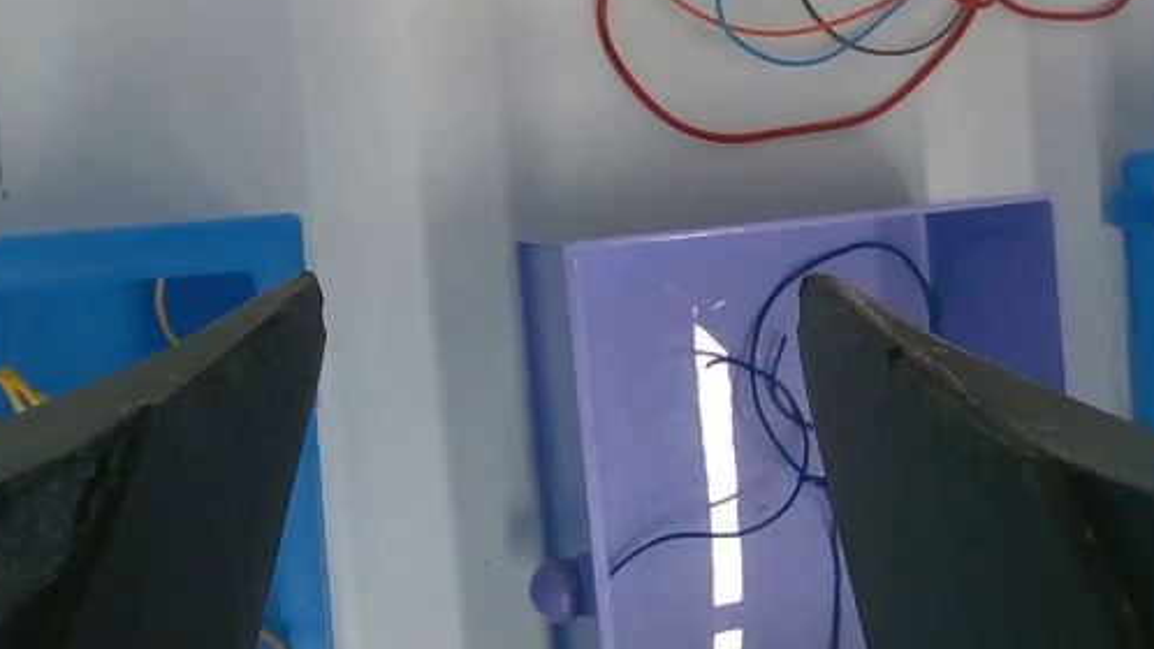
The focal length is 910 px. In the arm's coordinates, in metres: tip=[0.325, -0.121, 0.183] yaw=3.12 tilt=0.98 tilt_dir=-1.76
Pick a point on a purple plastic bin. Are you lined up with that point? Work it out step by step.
Purple plastic bin: pixel (700, 643)
Spot straight below the gripper: (445, 281)
Gap right in the image ≈ 0.094 m
Gap up in the image ≈ -0.134 m
Image right, in the arm's axes = (cos(yaw), sin(yaw)) = (cos(3.12), sin(3.12)) = (-1.000, 0.022)
Image up, in the arm's axes = (-sin(yaw), cos(yaw)) = (-0.022, -1.000)
Move = gap right × image right + gap up × image up = 0.094 × (-1.000, 0.022) + (-0.134) × (-0.022, -1.000) = (-0.091, 0.136) m
New position = tip + move = (0.325, -0.121) + (-0.091, 0.136) = (0.234, 0.015) m
Length of the move = √((-0.091)² + 0.136²) = 0.164 m
Lined up (within 0.02 m)? 0.164 ≥ 0.02, so no
